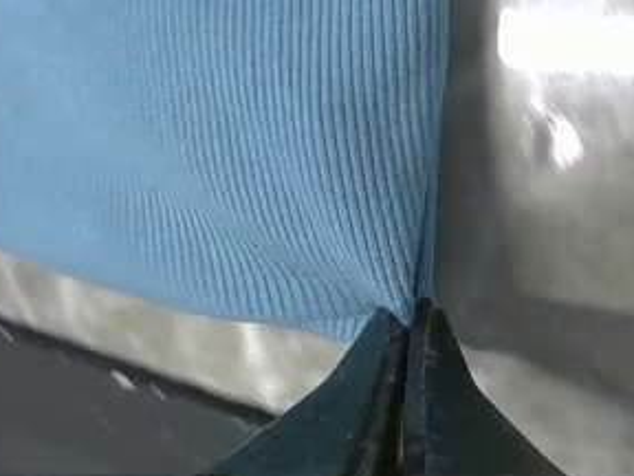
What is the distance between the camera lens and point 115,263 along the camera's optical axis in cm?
19.4

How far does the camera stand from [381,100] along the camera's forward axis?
0.136m

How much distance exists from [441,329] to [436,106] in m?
0.035

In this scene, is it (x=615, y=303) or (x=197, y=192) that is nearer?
(x=615, y=303)

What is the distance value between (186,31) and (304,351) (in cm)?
7.1

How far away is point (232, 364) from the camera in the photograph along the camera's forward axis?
0.205 metres

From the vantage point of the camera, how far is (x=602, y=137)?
0.123 metres

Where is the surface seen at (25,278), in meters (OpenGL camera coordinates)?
(-0.079, -0.011, -0.249)

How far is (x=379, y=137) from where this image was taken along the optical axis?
138mm

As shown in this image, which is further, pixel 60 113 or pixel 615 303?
pixel 60 113

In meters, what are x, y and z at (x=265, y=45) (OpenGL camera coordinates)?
(-0.008, 0.032, -0.144)

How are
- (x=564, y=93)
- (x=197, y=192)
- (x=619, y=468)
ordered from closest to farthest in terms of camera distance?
(x=564, y=93) < (x=619, y=468) < (x=197, y=192)

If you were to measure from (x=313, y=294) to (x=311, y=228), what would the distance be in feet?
0.060

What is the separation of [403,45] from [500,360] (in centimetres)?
5.9

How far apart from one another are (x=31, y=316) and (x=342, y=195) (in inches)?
5.66

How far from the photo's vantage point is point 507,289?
14.6 cm

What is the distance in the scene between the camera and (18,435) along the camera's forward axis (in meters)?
0.286

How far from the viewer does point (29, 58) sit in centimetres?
18.4

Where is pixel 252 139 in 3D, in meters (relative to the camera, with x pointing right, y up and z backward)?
(-0.011, 0.017, -0.151)

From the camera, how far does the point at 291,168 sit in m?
0.147

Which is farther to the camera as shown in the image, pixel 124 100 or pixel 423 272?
pixel 124 100

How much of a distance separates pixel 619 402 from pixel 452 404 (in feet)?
0.179

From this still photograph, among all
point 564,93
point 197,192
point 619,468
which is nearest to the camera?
point 564,93
